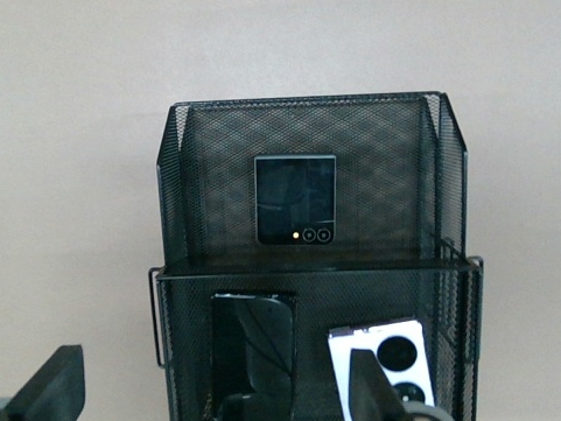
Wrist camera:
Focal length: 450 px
**Question:** I'd like the distance from the camera to the spot at [202, 259]. Measure in centimeters. A rough figure will do. Write numbers in words.
**Answer:** Forty-nine centimetres

**Question:** What's the depth of the spot at [323, 317] in this frame in centimeters? A rough figure will do. Write numbers in words.
**Answer:** Fifty-one centimetres

**Question:** what is distance of the spot at [535, 232] to the camera
Measure in centimeters. A rough figure will do. Write numbers in words.
**Answer:** Fifty centimetres

**Question:** Need to know if the spot at [407, 395] is further from the camera than the spot at [83, 402]. Write 1 for yes and 0 for no.
**Answer:** 1

